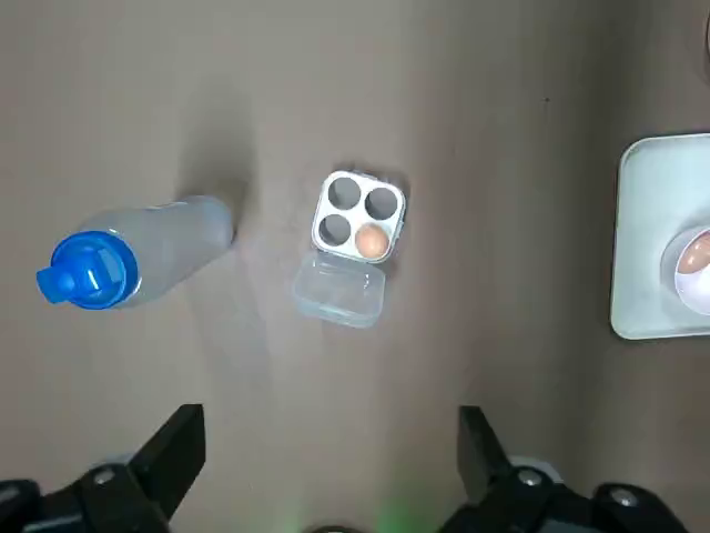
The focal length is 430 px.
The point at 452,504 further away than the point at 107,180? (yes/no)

yes

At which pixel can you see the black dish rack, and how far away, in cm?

not visible

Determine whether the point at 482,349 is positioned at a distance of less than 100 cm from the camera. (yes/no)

yes

